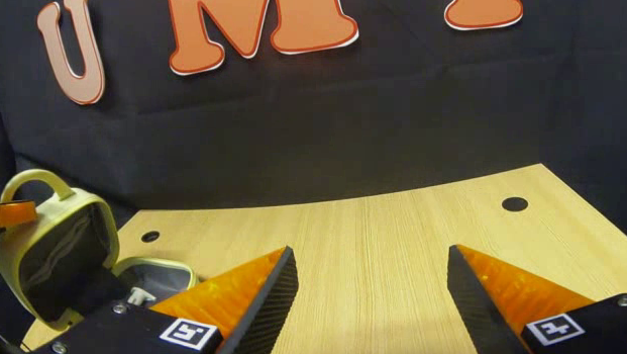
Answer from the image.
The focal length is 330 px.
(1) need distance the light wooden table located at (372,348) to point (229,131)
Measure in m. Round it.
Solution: 0.51 m.
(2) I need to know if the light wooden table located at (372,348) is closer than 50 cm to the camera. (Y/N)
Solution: Y.
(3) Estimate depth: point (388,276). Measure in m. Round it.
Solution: 0.52 m.
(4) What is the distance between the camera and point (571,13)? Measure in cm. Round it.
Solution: 40 cm.
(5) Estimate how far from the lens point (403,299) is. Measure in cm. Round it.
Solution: 46 cm.
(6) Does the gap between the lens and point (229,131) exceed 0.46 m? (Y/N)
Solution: Y.
